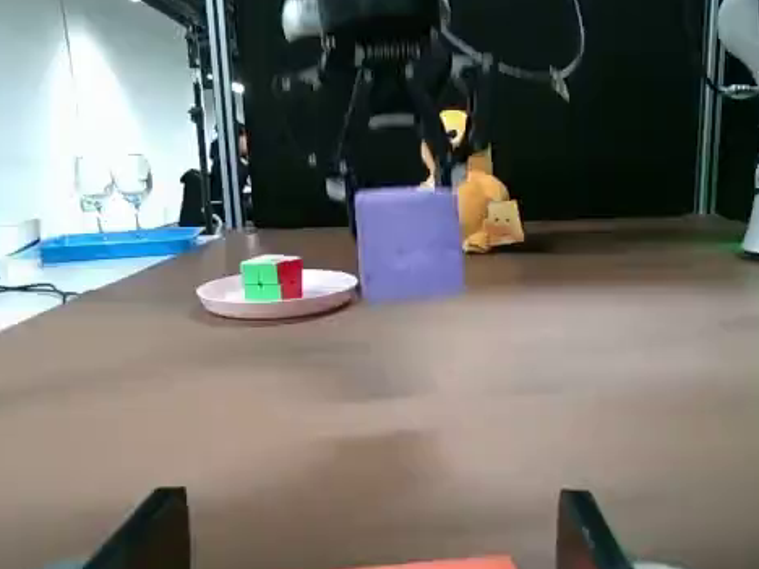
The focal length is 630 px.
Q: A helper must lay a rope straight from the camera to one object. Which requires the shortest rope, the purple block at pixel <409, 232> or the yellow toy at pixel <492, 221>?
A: the purple block
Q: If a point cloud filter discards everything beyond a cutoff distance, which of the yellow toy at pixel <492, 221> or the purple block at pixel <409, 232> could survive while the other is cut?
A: the purple block
